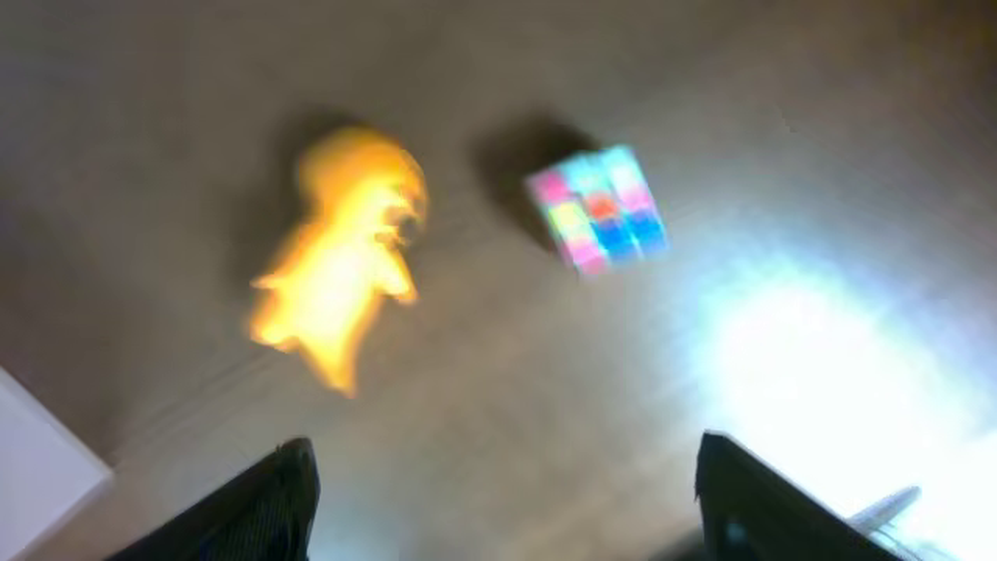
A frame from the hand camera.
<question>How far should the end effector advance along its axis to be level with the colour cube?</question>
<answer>0.202 meters.</answer>
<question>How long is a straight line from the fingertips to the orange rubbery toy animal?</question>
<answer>0.221 meters.</answer>
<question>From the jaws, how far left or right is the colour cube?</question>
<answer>0.051 meters to the right.</answer>
